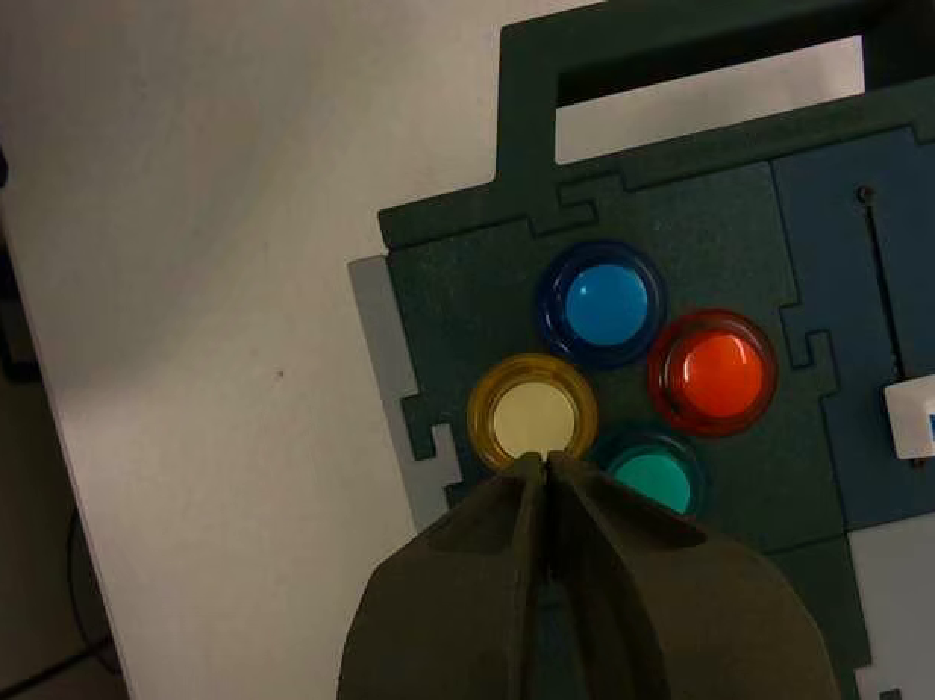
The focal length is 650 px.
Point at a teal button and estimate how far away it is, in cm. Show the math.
Position in the image: (649, 473)
Edge pixels: (623, 458), (689, 491)
Apparent span = sqrt((689 - 623)^2 + (491 - 458)^2) = 74 px
Actual span ≈ 1.8 cm
Depth = focal length * actual span / apparent span = 650 * 1.8 / 74 = 15.8 cm
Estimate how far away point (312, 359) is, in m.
0.251
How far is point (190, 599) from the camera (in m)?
0.260
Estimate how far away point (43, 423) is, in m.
0.460
